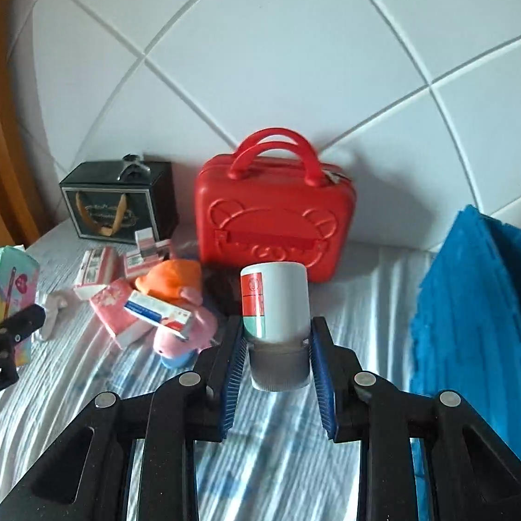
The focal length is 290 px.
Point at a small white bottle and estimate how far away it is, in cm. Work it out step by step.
Location: (276, 304)
Edges: (244, 329), (310, 324)
Apparent size = √((310 - 244)² + (329 - 324)²) = 66 px
True size ≈ 2.7 cm
Depth = focal length × true size / apparent size = 290 × 2.7 / 66 = 11.9 cm
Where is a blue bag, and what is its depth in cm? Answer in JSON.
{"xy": [490, 313], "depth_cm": 24.1}
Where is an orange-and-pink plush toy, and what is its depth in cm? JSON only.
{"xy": [176, 285], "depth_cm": 47.2}
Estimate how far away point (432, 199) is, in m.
0.62
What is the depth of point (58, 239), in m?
0.63
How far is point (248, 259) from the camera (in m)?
0.55
